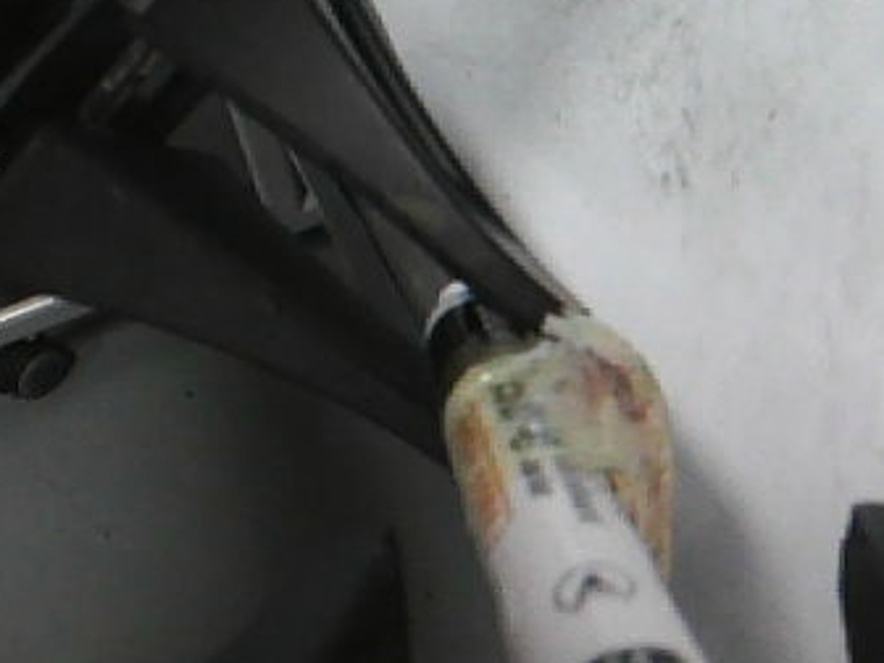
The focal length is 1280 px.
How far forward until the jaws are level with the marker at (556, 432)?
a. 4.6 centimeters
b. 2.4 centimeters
b.
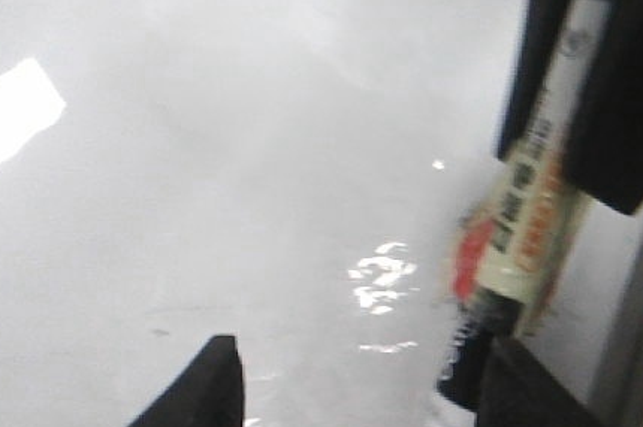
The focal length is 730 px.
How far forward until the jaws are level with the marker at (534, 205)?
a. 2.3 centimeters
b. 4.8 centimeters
b.
